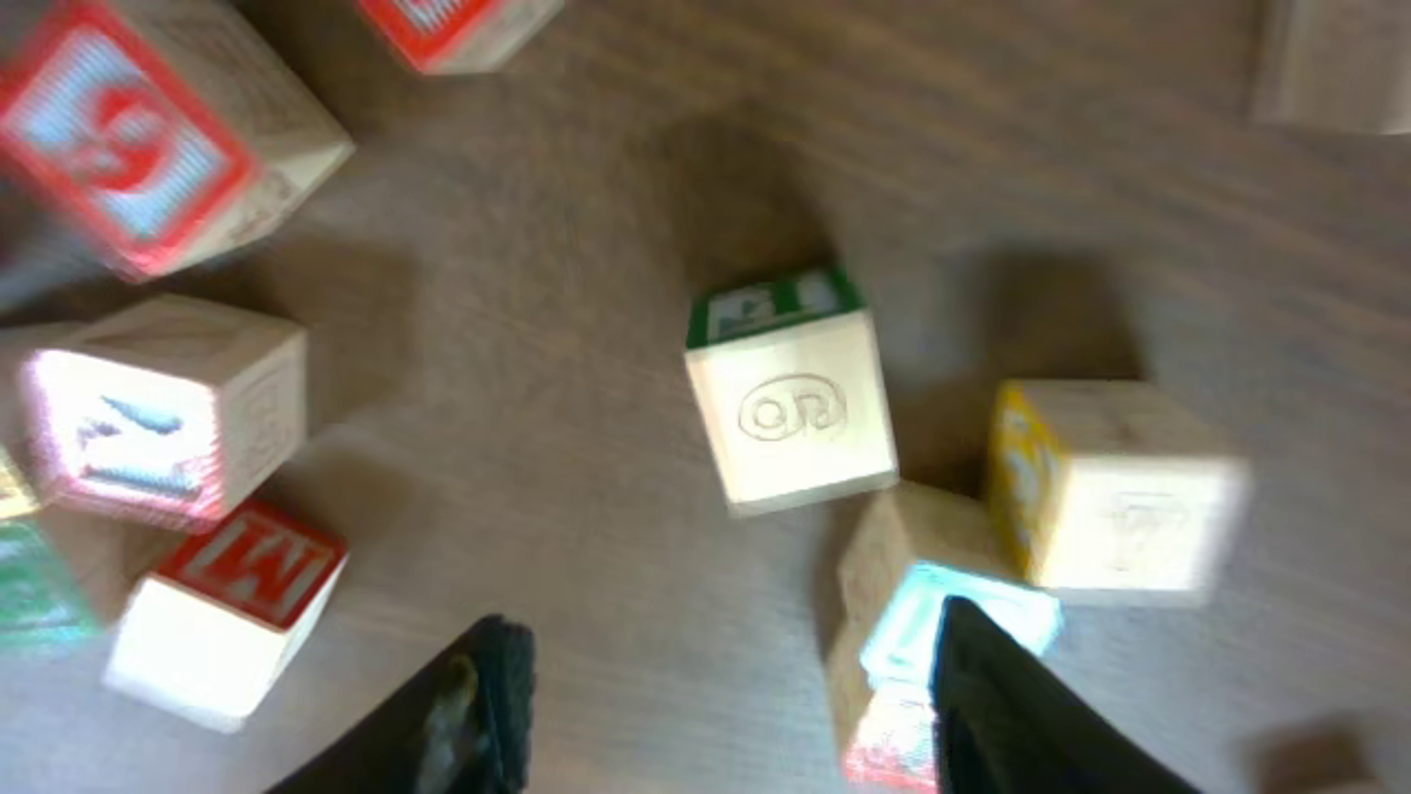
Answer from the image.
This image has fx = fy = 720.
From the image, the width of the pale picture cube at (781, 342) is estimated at 0.030 meters.
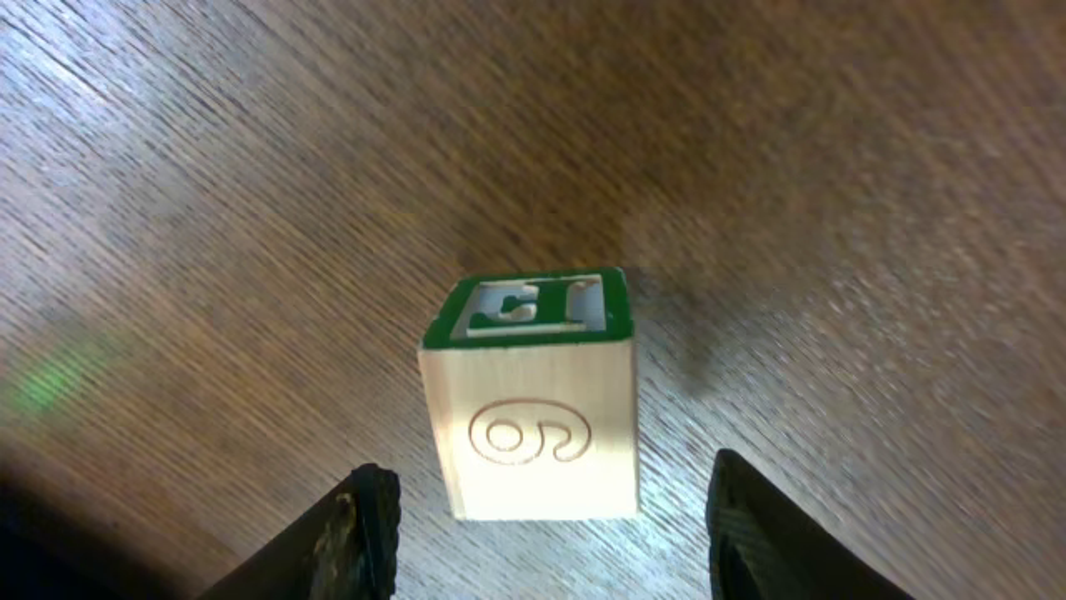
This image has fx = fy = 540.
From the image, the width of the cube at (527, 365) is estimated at 0.030 meters.
